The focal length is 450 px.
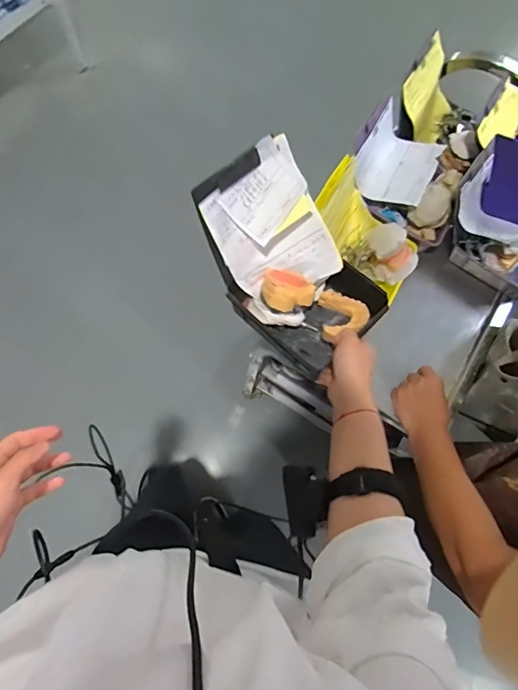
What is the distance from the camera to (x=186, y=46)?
67.61 inches

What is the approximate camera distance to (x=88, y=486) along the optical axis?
46.69 inches

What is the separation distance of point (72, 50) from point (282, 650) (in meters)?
2.048

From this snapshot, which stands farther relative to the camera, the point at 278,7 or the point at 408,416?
the point at 278,7

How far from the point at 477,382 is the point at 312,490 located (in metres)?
0.528

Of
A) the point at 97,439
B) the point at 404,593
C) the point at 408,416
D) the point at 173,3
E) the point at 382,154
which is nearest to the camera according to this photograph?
the point at 404,593

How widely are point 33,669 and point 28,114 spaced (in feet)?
6.351

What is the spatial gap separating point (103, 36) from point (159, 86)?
0.864 ft

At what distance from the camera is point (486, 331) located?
35.47 inches

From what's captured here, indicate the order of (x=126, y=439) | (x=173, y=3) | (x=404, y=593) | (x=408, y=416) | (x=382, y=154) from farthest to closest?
1. (x=173, y=3)
2. (x=126, y=439)
3. (x=382, y=154)
4. (x=408, y=416)
5. (x=404, y=593)

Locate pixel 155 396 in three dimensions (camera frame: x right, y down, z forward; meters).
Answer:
(-0.333, 0.166, 1.458)

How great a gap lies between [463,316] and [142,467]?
3.285ft

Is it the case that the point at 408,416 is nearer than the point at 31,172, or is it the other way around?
the point at 408,416

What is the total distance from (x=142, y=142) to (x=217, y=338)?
0.909m

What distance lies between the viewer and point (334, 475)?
0.459 m

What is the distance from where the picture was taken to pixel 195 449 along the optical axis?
1431 mm

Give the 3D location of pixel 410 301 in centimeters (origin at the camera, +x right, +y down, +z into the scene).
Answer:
(30.0, -8.6, 89.6)

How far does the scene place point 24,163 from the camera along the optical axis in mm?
1737

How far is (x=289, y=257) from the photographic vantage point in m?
0.642

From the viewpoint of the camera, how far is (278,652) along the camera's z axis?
0.262 m

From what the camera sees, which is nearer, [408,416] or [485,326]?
[408,416]

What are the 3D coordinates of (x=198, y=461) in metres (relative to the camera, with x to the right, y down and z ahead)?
(-0.189, 0.364, 1.416)

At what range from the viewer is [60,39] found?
5.499 feet
